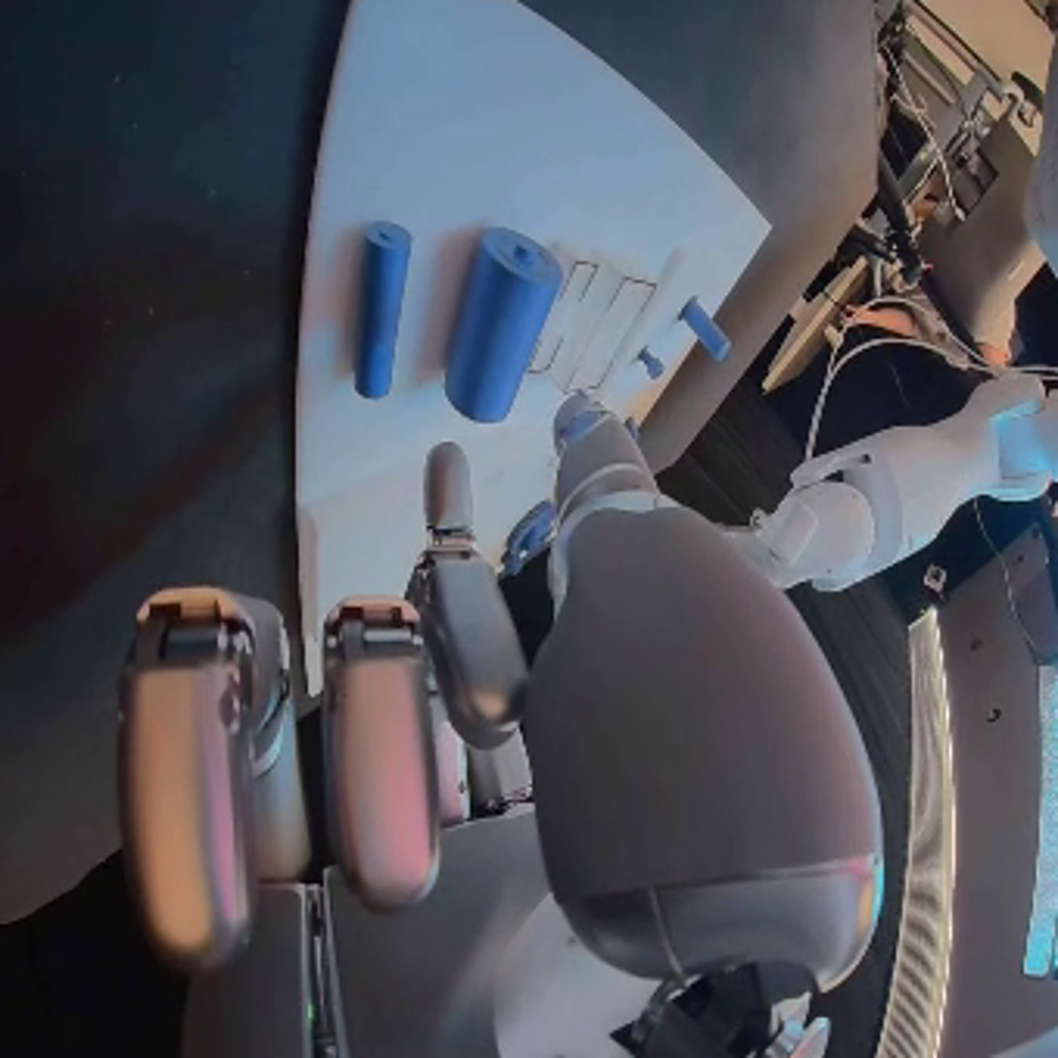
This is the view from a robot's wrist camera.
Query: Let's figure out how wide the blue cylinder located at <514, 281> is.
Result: 3.0 centimetres
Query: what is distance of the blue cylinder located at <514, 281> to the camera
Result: 13.1 centimetres
